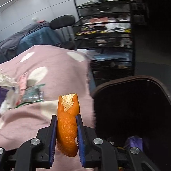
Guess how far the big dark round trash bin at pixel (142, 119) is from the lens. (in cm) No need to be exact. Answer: It's 39cm away.
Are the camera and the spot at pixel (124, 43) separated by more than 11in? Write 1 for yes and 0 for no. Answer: 1
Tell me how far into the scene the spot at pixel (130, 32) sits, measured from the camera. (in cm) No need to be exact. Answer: Somewhere near 54cm.
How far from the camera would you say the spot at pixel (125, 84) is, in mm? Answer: It's 322mm away.
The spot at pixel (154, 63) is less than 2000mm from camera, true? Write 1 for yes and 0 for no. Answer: 1
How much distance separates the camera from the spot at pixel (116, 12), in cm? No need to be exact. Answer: Estimated at 61cm.
